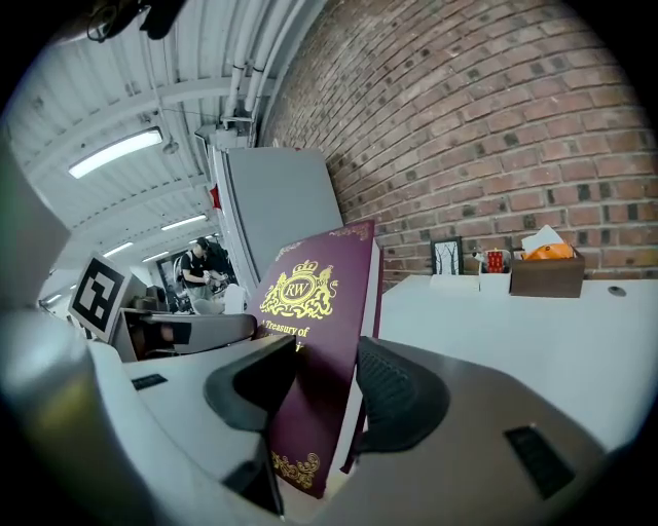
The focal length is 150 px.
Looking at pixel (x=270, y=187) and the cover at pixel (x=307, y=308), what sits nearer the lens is the cover at pixel (x=307, y=308).
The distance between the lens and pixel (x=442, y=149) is 38.0 cm.
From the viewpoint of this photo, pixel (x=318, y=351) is 10.8 cm away.
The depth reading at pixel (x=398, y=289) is 55.8 cm.
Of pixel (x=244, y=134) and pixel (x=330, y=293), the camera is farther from pixel (x=244, y=134).
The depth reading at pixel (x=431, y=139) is 39.3 cm.
